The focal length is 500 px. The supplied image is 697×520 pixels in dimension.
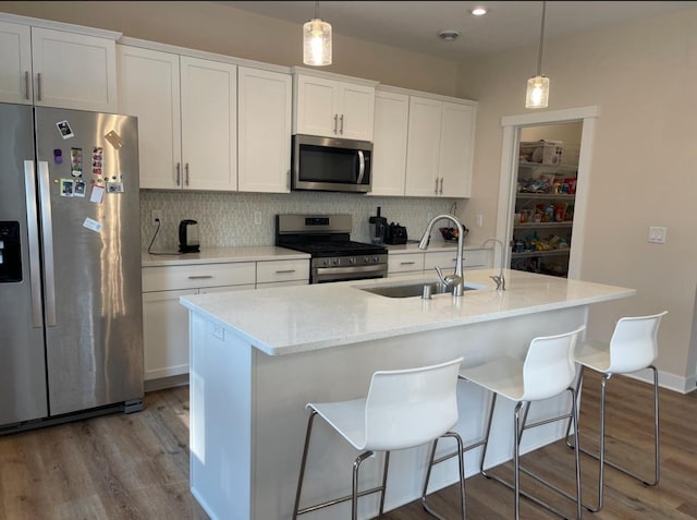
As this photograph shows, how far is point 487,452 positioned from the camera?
2.47 meters

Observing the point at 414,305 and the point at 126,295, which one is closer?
the point at 414,305

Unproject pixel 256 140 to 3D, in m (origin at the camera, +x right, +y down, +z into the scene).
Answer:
(-0.67, -0.88, 3.68)

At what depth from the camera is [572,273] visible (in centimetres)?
418

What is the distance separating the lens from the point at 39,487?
219cm

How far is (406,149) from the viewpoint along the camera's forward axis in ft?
14.8

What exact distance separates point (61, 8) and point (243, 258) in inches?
76.6

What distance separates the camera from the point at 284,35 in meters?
4.05

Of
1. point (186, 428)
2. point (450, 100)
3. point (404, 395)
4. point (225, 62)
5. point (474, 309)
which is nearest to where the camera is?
point (404, 395)

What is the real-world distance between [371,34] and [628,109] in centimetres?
210

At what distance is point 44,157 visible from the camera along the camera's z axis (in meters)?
2.51

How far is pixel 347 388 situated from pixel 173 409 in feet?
5.25

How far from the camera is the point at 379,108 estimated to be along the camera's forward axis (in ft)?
14.1

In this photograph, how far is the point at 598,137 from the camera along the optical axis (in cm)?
395

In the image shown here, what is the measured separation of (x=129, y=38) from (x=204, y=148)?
788mm

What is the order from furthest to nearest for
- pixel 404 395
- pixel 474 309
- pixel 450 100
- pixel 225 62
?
pixel 450 100
pixel 225 62
pixel 474 309
pixel 404 395

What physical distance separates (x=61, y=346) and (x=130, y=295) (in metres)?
0.42

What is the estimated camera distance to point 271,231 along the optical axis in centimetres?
418

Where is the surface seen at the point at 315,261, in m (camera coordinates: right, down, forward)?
(-0.25, 0.01, 3.71)

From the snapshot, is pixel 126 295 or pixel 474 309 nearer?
pixel 474 309

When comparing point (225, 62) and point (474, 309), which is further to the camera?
point (225, 62)

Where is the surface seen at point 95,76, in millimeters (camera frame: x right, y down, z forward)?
(-1476, -1067, 2928)

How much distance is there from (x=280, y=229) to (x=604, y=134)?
2.67 metres
